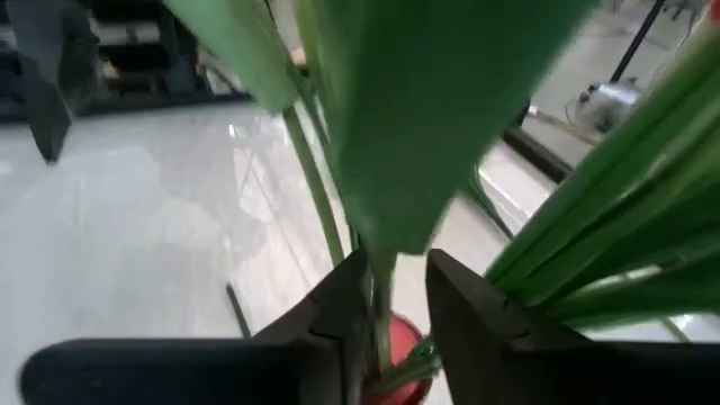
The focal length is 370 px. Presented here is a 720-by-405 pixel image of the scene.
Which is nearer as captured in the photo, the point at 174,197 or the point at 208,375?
the point at 208,375

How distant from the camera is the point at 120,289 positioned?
0.853 feet

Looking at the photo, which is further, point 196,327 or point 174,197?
point 174,197

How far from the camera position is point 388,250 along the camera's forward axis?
0.338ft

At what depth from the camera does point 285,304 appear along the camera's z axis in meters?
0.269

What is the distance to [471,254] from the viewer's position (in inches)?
12.93

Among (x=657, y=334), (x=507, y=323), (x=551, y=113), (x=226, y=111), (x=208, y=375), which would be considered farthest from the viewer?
(x=551, y=113)

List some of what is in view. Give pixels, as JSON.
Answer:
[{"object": "green stem", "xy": [383, 295]}]

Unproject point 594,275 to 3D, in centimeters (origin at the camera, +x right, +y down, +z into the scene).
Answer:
(5.4, 1.7, 8.4)

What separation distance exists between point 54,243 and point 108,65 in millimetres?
163

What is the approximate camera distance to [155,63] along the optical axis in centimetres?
22.8

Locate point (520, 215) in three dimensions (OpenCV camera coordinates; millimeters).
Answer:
(164, 12, 379)

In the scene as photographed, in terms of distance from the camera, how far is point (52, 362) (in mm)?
33

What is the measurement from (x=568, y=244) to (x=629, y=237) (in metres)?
0.012

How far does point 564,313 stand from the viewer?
0.087 metres

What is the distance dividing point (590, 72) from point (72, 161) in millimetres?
3875

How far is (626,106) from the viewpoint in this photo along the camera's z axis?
8.250 feet

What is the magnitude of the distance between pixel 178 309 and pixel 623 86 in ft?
11.122
